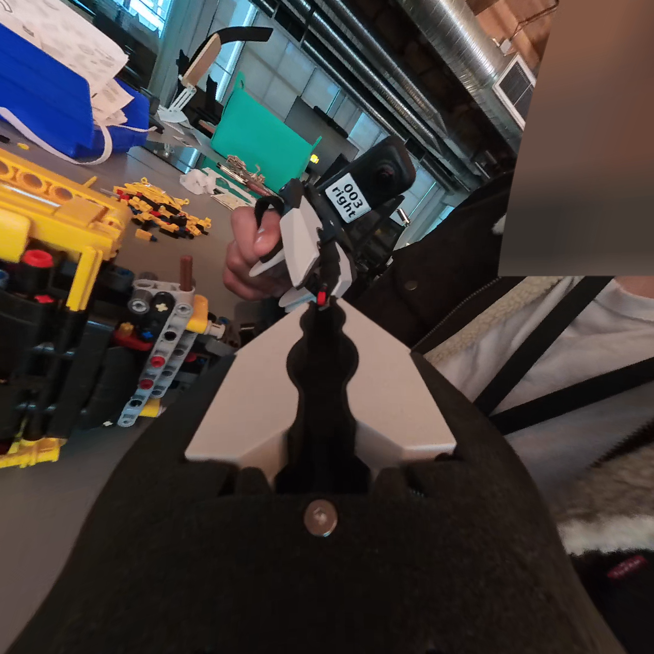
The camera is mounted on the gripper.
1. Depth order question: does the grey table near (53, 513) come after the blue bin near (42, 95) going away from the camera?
No
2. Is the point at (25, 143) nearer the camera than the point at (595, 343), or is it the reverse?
point at (595, 343)
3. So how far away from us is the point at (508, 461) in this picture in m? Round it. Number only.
0.06
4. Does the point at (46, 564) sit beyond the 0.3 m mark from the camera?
No
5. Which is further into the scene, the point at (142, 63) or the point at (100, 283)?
point at (142, 63)
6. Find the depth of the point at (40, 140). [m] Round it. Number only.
0.35
